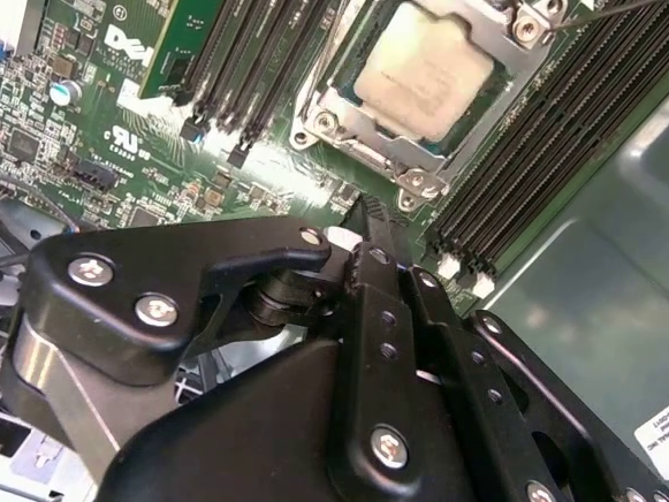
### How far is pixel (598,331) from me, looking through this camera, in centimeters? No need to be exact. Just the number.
16

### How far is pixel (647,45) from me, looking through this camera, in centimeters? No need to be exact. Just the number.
17

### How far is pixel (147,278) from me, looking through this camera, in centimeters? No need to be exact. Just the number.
7

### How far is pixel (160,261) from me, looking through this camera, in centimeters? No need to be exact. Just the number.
8

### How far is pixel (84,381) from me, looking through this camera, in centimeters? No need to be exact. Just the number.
7

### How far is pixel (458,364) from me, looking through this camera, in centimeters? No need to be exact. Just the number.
9

